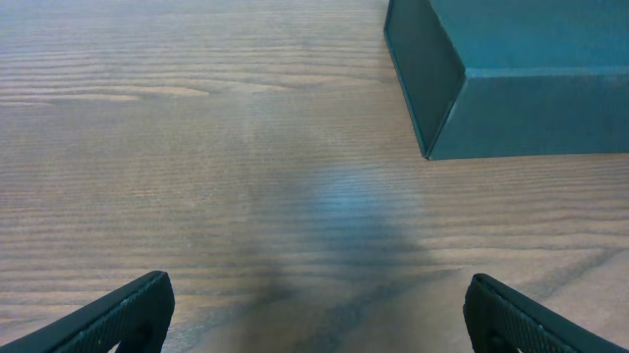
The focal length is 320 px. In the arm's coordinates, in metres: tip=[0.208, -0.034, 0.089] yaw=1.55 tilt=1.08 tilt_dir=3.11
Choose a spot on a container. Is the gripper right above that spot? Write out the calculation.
Container: at (531, 78)
Where the gripper would land: (309, 342)
Gap right in the picture ≈ 0.127 m
Gap up in the picture ≈ 0.131 m
Picture right, in the arm's axes = (cos(yaw), sin(yaw)) = (cos(1.55), sin(1.55)) = (0.021, 1.000)
Picture up, in the arm's axes = (-sin(yaw), cos(yaw)) = (-1.000, 0.021)
Move = gap right · picture right + gap up · picture up = 0.127 · (0.021, 1.000) + 0.131 · (-1.000, 0.021) = (-0.128, 0.130) m
New position = tip + move = (0.208, -0.034) + (-0.128, 0.130) = (0.080, 0.096) m
Distance to move = √((-0.128)² + 0.130²) = 0.182 m
Lined up (within 0.02 m)? 0.182 ≥ 0.02, so no
